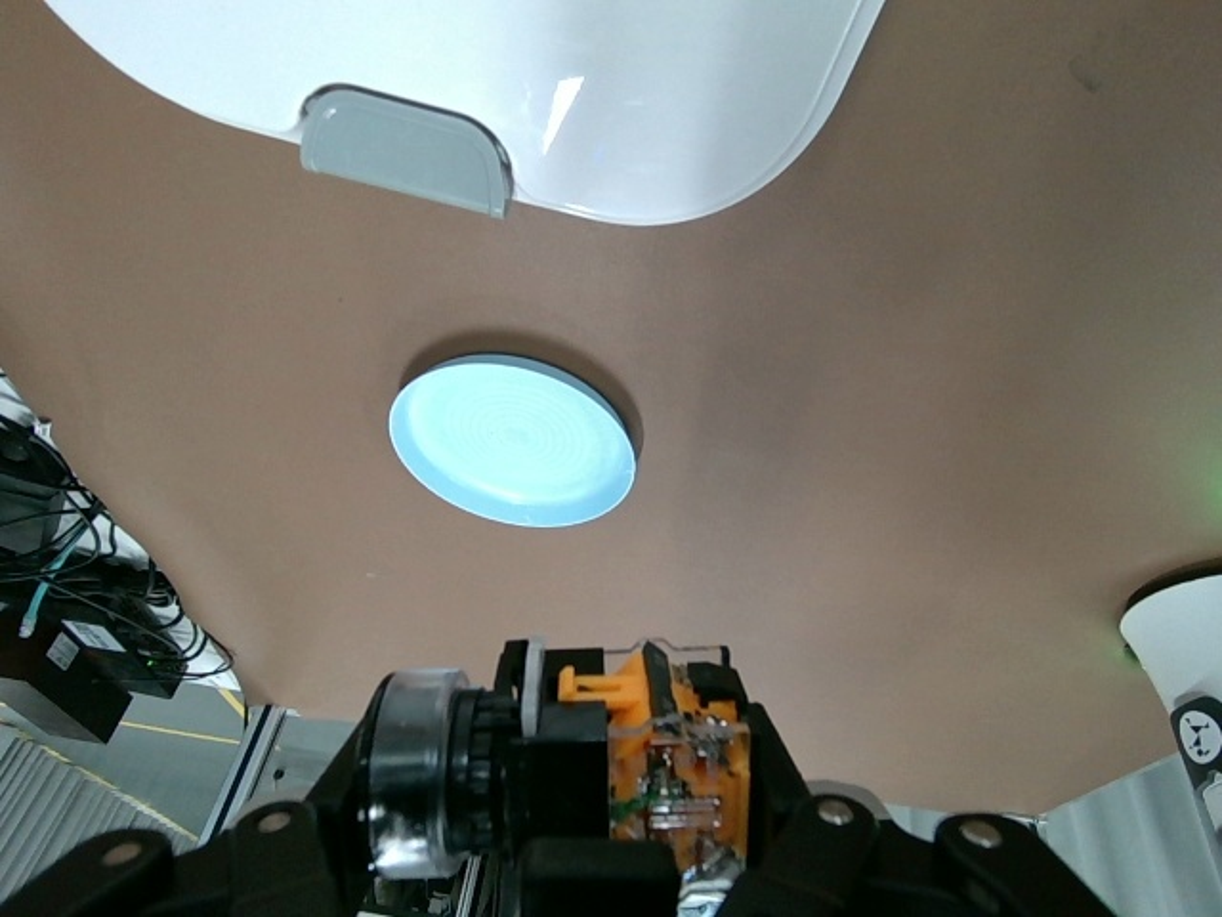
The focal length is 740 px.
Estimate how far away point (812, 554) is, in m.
0.630
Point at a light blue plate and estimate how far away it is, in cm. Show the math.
Location: (503, 434)
Edge pixels: (391, 409), (634, 470)
Span in pixels = √((634 − 391)² + (470 − 409)²) = 251 px
Physical span ≈ 18.2 cm
Depth = focal length × physical span ÷ span in pixels = 740 × 18.2 ÷ 251 = 53.7 cm
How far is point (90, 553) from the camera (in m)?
0.774
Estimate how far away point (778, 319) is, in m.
0.447
